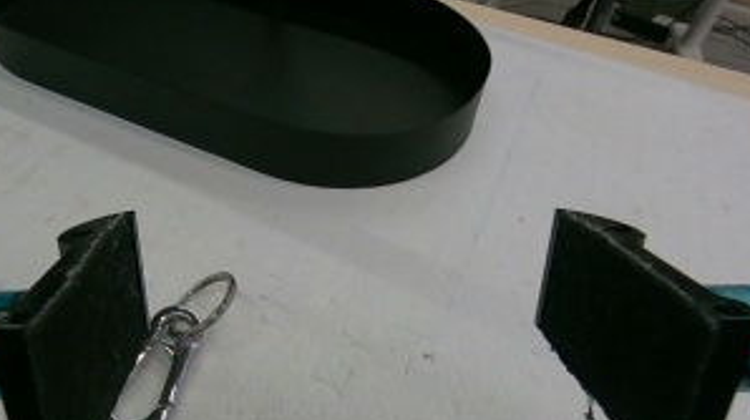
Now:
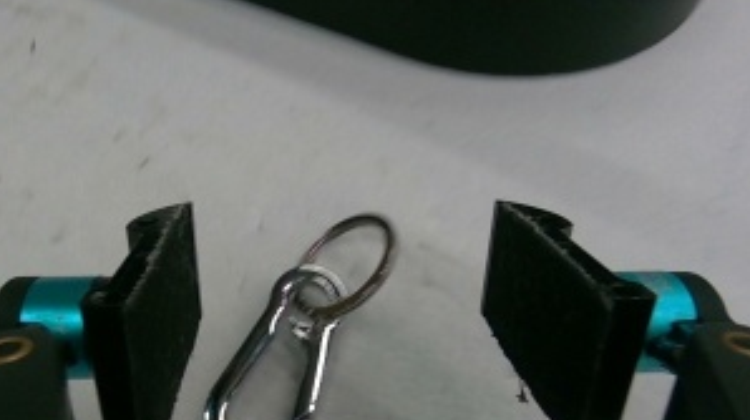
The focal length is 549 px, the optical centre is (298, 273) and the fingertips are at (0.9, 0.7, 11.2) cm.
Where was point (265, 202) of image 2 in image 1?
[155, 267]
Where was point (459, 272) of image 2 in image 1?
[285, 315]
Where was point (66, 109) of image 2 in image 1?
[10, 199]
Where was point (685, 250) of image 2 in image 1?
[435, 301]
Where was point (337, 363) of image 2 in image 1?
[196, 372]
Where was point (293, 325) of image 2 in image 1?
[165, 344]
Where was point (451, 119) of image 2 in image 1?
[291, 214]
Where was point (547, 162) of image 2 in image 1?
[353, 243]
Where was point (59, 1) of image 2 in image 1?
[10, 122]
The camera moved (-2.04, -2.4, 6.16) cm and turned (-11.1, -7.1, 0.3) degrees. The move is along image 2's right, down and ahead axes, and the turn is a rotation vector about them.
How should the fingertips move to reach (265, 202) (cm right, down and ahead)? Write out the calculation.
Same point in image 1: (155, 267)
Lens distortion: small
Without the rotation = (155, 267) rotated by (11.1, 7.1, -0.3) degrees = (223, 161)
Parallax in x = 223 - 265 = -42 px
Pixels from centre = 223 - 298 = -75 px
Depth = (focal length * move right - pixels from centre * move ahead) / parallax = (549 * (-2.04) - (-75) * 6.16) / (-42) = (-1119.96 - (-462)) / (-42) = -657.96 / (-42) = 15.7 cm
Right of the camera = (x - centre x) * depth / focal length = (265 - 298) * 15.7 / 549 = -0.9 cm
Down from the camera = (y - centre y) * depth / focal length = (202 - 273) * 15.7 / 549 = -2.0 cm
Offset = (right, down, depth) - fingertips = (-0.9, -2.0, 15.7) - (0.9, 0.7, 11.2) = (-1.8, -2.7, 4.5) cm
If I closed now, would that point be between the fingertips? no
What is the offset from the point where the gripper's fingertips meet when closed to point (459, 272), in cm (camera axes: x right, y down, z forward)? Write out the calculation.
Same point in image 1: (285, 315)
Lens distortion: small
Without the rotation = (285, 315) rotated by (11.1, 7.1, -0.3) degrees = (353, 208)
Parallax in x = 353 - 459 = -106 px
Pixels from centre = 353 - 298 = 55 px
Depth = (focal length * move right - pixels from centre * move ahead) / parallax = (549 * (-2.04) - 55 * 6.16) / (-106) = (-1119.96 - 338.8) / (-106) = -1458.76 / (-106) = 13.8 cm
Right of the camera = (x - centre x) * depth / focal length = (459 - 298) * 13.8 / 549 = 4.0 cm
Down from the camera = (y - centre y) * depth / focal length = (272 - 273) * 13.8 / 549 = 0.0 cm
Offset = (right, down, depth) - fingertips = (4.0, 0.0, 13.8) - (0.9, 0.7, 11.2) = (3.1, -0.7, 2.6) cm
If I closed now, would that point be between the fingertips? no
